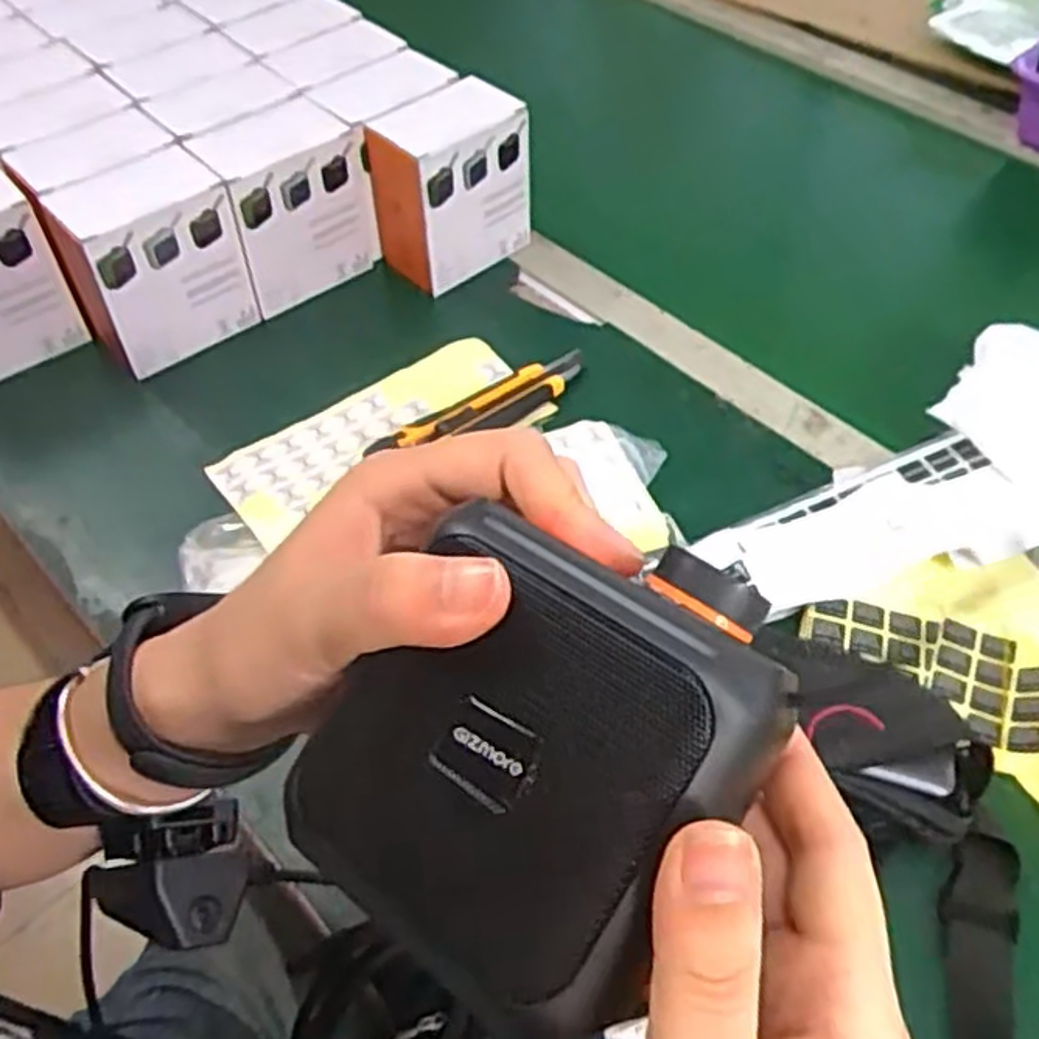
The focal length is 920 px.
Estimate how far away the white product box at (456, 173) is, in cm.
68.0
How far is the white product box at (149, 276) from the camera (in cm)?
62.0
